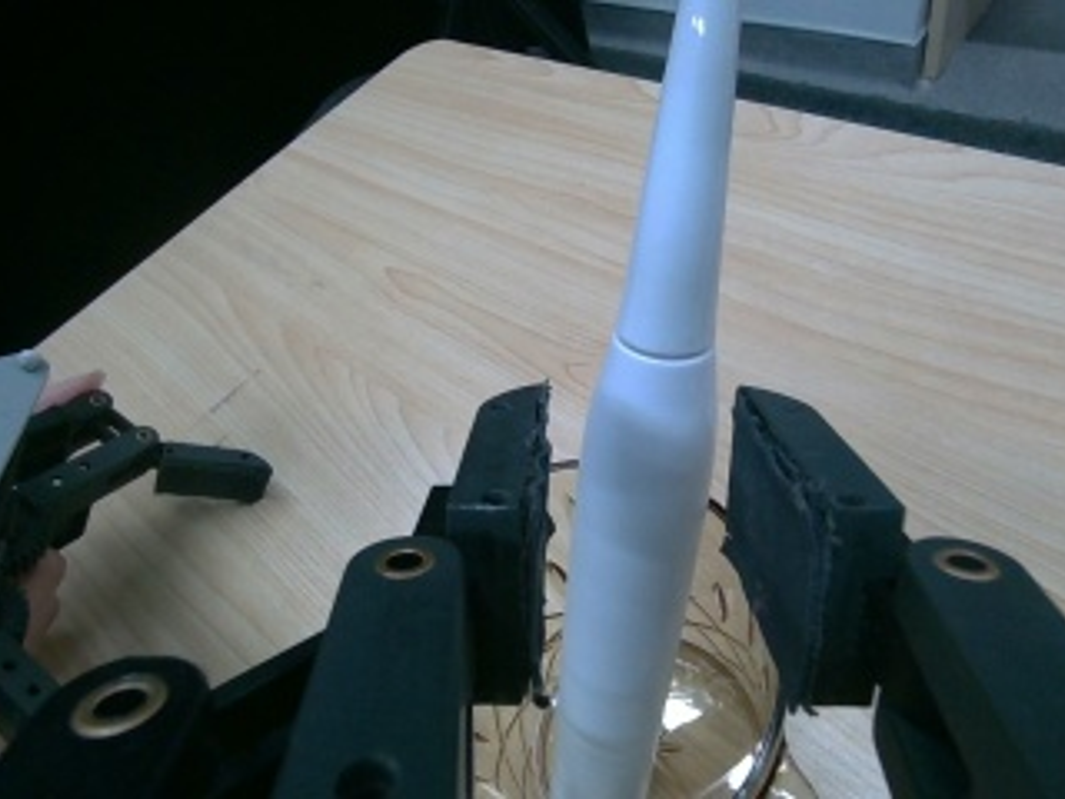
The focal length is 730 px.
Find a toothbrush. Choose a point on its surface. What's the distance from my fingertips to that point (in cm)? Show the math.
Where the fingertips would meet: at (635, 441), depth ≈ 11.2 cm
Toothbrush: at (650, 431), depth ≈ 8.5 cm
Forward = object depth - fingertip depth = 8.5 - 11.2 = -2.7 cm
Right of the fingertips ≈ 0.0 cm
Down from the fingertips ≈ -0.3 cm
Straight-line distance = √(forward² + right² + down²) = √((-2.7)² + 0.0² + (-0.3)²) = 2.7 cm
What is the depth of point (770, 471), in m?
0.083
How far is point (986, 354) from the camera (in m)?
0.259
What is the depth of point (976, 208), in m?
0.299
